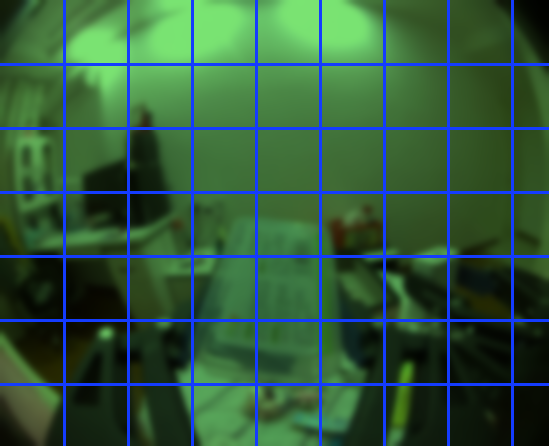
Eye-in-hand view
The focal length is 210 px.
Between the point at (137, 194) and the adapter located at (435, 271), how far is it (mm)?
~1293 mm
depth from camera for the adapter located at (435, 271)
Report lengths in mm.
~103 mm
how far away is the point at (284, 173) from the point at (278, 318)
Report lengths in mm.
~1354 mm
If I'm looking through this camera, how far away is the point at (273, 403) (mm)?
~180 mm
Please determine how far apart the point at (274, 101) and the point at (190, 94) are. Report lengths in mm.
~588 mm
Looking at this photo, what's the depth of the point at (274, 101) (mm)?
~1236 mm
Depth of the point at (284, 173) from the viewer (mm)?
~1371 mm
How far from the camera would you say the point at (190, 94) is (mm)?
~1191 mm
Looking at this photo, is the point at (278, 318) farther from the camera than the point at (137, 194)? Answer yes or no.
no
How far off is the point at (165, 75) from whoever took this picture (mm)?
~1130 mm
